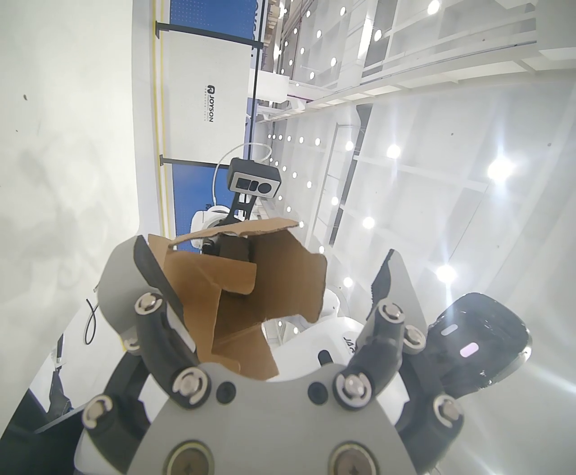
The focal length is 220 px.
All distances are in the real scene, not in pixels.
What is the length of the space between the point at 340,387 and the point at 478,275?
4926 millimetres

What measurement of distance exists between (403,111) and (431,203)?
2.194 m

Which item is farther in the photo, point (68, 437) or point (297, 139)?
point (297, 139)

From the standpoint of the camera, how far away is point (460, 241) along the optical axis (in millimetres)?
3752

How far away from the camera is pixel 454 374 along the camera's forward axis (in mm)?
408

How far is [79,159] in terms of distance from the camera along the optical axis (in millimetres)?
343

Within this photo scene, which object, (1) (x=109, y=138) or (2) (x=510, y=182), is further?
(2) (x=510, y=182)

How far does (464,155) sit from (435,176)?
55.7 centimetres

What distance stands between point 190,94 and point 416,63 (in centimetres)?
429.5

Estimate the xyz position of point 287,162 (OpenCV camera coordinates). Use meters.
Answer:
(0.506, -3.181, 8.653)

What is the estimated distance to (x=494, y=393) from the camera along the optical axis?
9.491 ft

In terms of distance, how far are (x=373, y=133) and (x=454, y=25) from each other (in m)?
2.396

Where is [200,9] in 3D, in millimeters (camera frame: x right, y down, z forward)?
(-799, -2468, 2100)

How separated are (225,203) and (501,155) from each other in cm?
447.9

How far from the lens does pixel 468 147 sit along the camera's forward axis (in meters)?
3.595

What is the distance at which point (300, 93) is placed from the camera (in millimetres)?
6497

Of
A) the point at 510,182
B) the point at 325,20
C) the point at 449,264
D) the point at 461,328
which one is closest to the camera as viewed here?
the point at 461,328

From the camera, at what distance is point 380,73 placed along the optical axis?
177.93 inches

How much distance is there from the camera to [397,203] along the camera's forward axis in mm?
4779

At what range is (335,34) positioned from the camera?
577.8cm

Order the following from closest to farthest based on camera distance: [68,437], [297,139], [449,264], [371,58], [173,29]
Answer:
[68,437] → [173,29] → [449,264] → [371,58] → [297,139]

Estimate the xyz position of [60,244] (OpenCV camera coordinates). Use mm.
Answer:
(-332, 5, 314)

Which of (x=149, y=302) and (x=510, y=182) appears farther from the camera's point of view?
(x=510, y=182)
